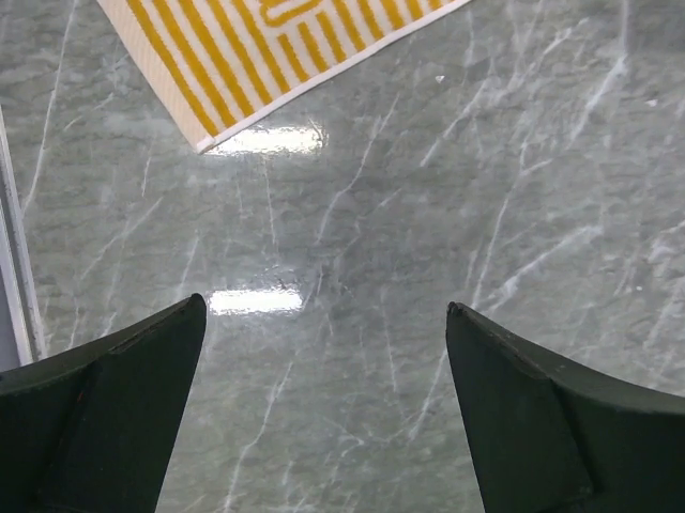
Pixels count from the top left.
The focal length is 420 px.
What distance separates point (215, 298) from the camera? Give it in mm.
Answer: 342
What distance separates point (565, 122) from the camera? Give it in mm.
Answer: 334
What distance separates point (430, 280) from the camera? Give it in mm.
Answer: 353
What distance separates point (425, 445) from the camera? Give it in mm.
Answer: 388
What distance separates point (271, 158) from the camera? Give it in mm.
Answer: 321
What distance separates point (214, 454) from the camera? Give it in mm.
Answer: 373
